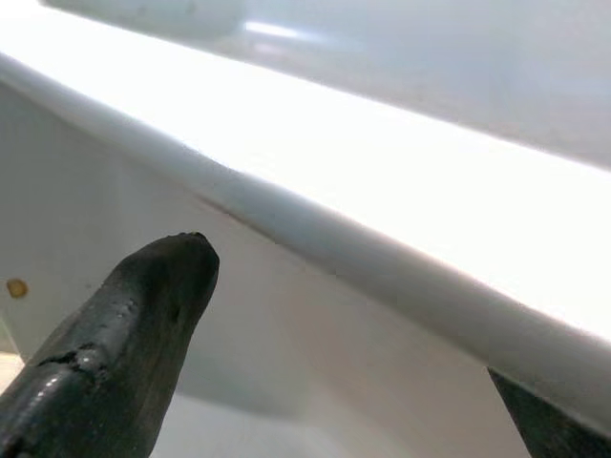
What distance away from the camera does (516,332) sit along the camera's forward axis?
6.6cm

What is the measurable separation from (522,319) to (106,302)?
64mm

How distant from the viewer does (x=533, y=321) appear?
2.38 inches

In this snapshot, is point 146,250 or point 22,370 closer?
point 22,370

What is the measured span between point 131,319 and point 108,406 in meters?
0.013

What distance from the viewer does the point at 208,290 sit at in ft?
0.316

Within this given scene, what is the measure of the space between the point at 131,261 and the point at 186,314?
16 millimetres

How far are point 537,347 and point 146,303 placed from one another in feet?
0.221

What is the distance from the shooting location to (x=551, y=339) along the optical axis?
0.064 m

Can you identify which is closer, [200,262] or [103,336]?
[103,336]

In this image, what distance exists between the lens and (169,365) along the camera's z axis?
2.91 inches

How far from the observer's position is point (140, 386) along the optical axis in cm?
6.4

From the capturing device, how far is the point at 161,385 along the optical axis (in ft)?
0.231

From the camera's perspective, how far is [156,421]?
70 mm

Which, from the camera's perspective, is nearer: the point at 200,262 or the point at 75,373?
the point at 75,373

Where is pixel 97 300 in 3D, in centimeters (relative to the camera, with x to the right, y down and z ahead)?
(-3.5, 1.3, 6.6)

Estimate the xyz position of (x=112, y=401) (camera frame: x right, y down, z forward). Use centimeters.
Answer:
(-2.9, 2.7, 5.8)

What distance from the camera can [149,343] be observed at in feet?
0.215

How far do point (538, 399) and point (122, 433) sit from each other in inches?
2.83

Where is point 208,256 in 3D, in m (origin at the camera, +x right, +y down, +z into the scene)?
(-0.024, 0.008, 0.095)
